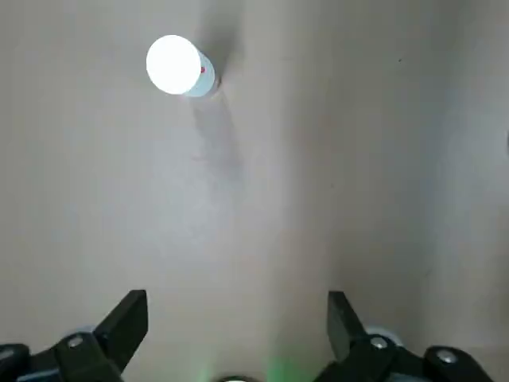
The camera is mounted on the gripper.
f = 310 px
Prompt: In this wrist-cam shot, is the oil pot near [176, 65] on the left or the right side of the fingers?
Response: Left

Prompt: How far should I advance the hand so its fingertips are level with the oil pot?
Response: 19.5 centimetres

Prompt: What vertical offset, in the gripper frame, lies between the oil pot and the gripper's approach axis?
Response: Up 16.6 centimetres

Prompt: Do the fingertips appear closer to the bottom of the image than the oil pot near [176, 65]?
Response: Yes

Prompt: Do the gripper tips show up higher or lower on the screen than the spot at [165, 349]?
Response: Higher

